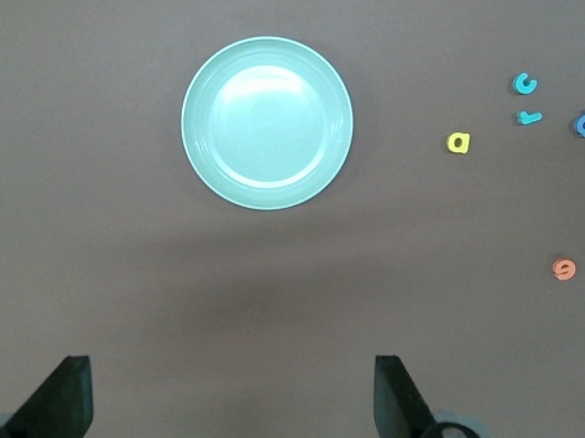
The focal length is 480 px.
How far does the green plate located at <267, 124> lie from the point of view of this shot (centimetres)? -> 57.0 cm
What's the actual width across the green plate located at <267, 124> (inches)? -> 7.7 in
